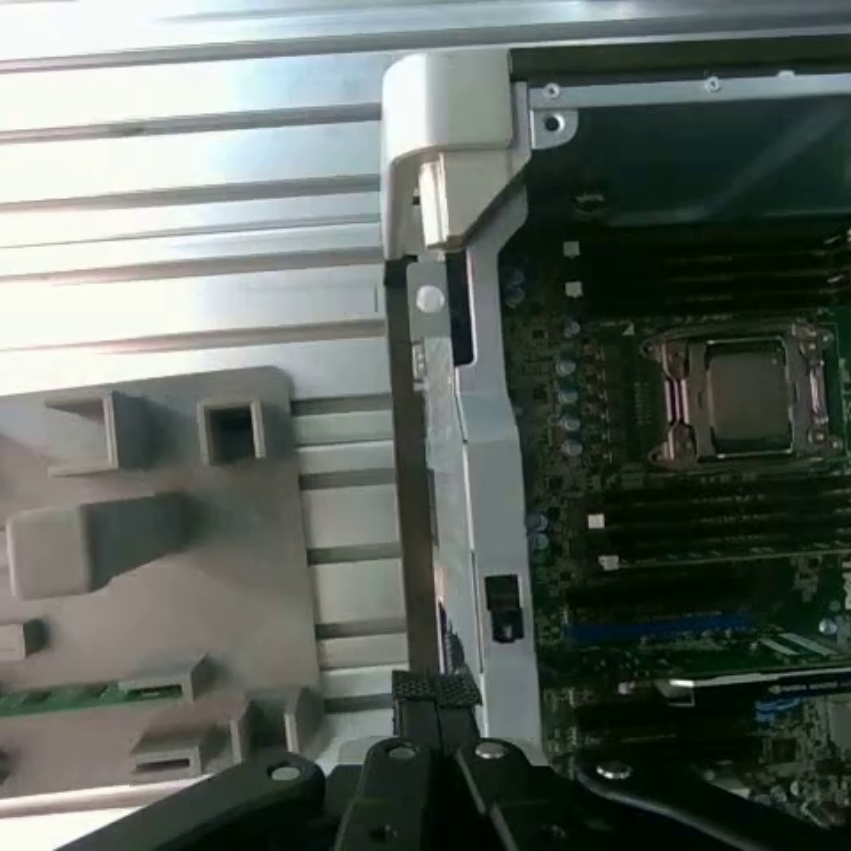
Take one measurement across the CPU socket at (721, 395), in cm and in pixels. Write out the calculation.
Actual size ≈ 8.4 cm
Edge pixels: (666, 400), (825, 388)
Apparent size = √((825 - 666)² + (400 - 388)²) = 159 px
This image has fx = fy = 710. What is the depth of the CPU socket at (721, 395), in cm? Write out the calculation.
Depth = focal length × actual size / apparent size = 710 × 8.4 / 159 = 37.5 cm
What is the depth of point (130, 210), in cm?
37.7
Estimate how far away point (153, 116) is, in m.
0.379
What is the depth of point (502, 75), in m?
0.210
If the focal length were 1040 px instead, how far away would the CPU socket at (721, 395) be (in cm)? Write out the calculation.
Depth = focal length × actual size / apparent size = 1040 × 8.4 / 159 = 54.9 cm
